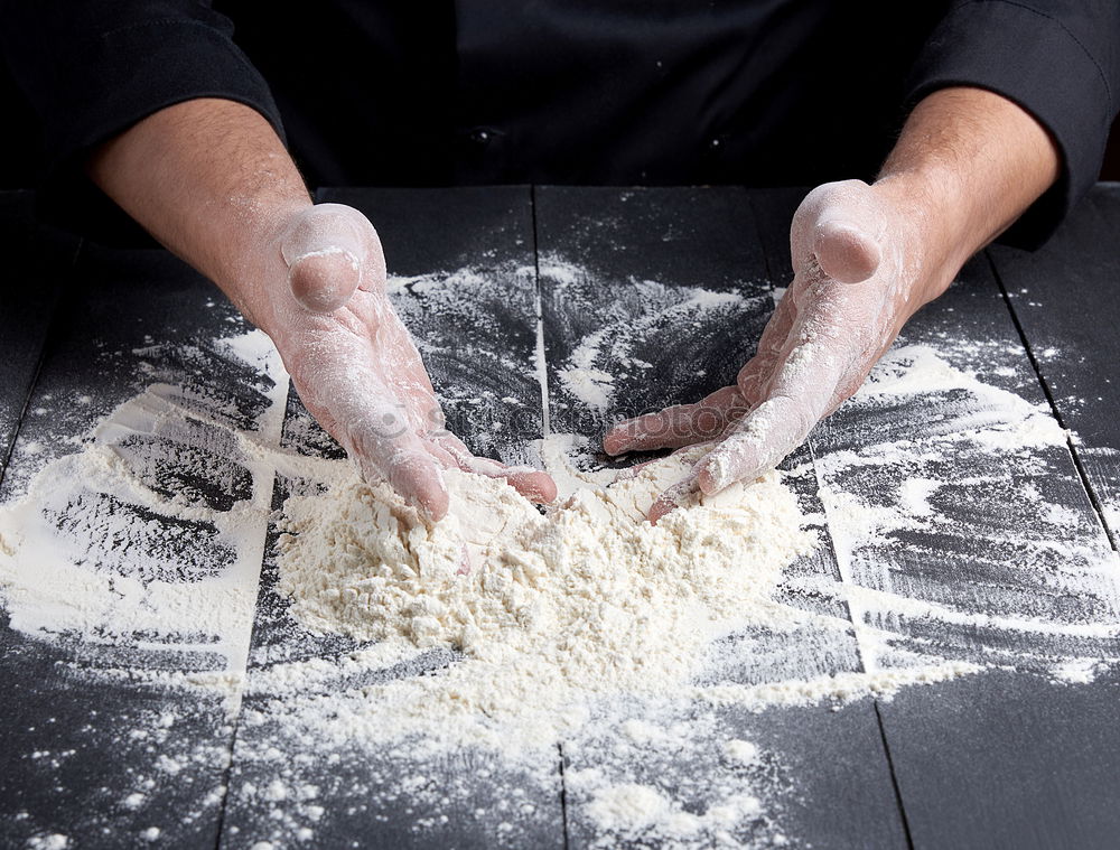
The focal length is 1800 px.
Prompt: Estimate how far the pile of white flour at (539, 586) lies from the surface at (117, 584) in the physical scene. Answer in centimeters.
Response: Around 25.6 centimeters.

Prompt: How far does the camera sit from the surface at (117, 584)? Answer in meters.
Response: The surface at (117, 584) sits about 1.085 meters away.

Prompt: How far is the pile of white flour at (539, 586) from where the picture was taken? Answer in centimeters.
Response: Looks like 105.7 centimeters.

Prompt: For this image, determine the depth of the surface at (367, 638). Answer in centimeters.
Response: Roughly 104.7 centimeters from the viewpoint.

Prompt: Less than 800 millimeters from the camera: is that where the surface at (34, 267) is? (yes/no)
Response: no

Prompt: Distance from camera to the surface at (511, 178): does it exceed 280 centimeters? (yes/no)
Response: no

